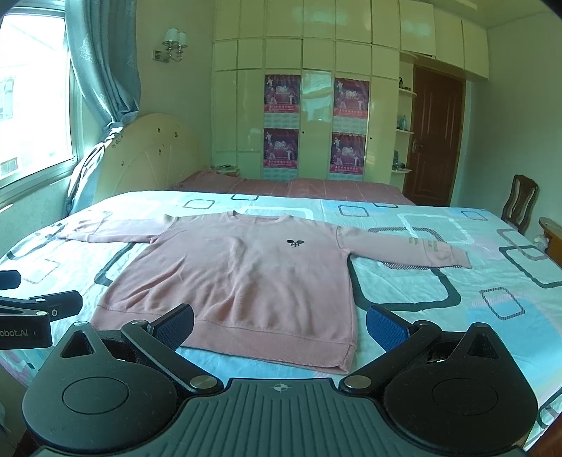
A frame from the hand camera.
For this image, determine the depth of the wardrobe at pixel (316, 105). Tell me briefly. About 2528 mm.
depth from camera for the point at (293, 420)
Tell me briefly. The camera is 46 mm from the point at (293, 420).
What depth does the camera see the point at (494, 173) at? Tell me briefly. About 2311 mm from the camera.
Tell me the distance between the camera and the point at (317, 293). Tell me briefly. 532 mm from the camera.
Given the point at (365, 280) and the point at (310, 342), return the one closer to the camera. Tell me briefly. The closer one is the point at (310, 342).
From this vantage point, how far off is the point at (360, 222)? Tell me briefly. Roughly 822 mm from the viewpoint.
